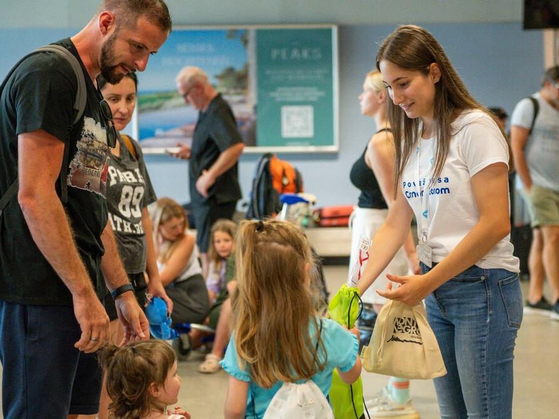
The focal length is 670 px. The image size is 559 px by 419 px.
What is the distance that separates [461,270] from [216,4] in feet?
24.9

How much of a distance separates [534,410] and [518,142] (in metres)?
2.50

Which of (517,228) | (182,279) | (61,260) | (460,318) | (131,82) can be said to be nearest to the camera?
(61,260)

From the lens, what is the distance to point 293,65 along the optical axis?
8631 millimetres

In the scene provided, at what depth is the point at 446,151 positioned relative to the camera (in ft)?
5.97

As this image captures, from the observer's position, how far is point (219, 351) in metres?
4.32

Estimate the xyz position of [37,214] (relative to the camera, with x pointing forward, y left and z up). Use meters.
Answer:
(1.55, 0.56, -0.01)

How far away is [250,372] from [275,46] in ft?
24.2

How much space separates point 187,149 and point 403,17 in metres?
4.64

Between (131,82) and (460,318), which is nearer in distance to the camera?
(460,318)

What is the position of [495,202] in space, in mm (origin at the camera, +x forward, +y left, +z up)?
(1740, -564, 17)

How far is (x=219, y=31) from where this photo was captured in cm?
862

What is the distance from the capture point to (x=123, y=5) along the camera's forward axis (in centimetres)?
169

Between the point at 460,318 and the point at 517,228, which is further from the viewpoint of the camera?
the point at 517,228

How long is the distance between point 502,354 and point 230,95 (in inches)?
283

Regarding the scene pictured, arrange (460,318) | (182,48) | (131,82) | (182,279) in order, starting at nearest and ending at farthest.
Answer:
(460,318) < (131,82) < (182,279) < (182,48)

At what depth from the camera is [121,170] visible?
2.53 meters

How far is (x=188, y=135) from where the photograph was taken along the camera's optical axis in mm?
8658

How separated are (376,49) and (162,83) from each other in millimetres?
2804

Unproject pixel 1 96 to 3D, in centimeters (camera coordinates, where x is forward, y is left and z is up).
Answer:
(164, 68, 27)

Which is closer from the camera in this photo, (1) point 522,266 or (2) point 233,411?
(2) point 233,411

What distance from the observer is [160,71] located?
8.62 meters

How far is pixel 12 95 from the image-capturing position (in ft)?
5.20
